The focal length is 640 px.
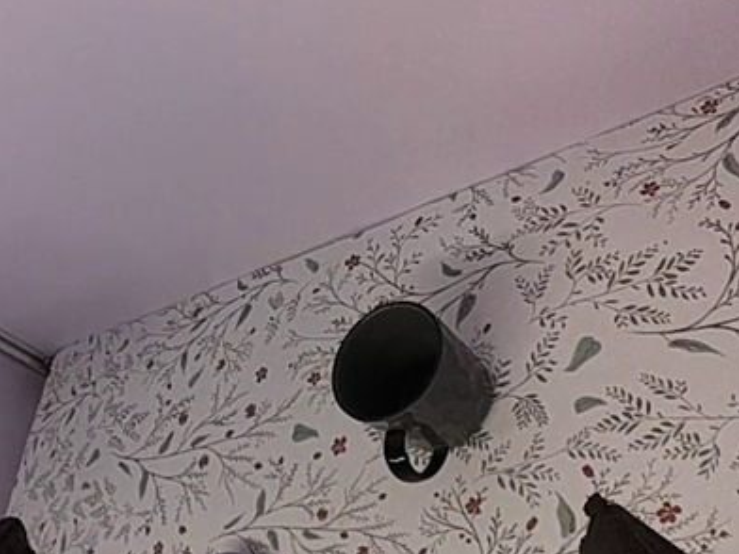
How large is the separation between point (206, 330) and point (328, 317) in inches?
7.45

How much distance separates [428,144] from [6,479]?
0.85 meters

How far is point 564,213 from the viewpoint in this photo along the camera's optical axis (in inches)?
20.36

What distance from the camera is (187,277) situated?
76.2 cm

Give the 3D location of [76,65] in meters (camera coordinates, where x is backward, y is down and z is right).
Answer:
(-0.502, -0.185, -0.256)

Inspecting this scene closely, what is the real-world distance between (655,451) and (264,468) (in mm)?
343

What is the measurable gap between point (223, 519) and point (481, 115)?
0.43 m

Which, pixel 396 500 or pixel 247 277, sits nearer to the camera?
pixel 396 500

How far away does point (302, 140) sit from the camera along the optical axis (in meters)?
0.57

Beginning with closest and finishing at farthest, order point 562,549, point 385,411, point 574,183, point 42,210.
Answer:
point 562,549 < point 385,411 < point 574,183 < point 42,210

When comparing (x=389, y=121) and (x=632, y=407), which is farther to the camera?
(x=389, y=121)

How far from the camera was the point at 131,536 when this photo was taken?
0.62 metres

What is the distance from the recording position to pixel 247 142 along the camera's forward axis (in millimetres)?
572

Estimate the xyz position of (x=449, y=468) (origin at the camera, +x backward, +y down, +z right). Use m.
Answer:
(-0.461, 0.141, 0.061)

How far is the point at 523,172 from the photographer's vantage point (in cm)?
56.8

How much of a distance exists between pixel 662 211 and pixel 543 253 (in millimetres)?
103

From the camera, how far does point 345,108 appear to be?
0.53m

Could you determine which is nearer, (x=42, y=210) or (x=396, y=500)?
(x=396, y=500)

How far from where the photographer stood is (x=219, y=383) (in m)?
0.67

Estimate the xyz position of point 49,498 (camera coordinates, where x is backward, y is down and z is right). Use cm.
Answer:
(-75.7, 30.7, -42.1)

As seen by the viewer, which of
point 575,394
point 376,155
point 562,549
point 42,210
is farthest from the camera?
point 42,210

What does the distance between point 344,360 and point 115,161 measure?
32.5 cm

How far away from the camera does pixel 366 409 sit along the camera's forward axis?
1.472 feet
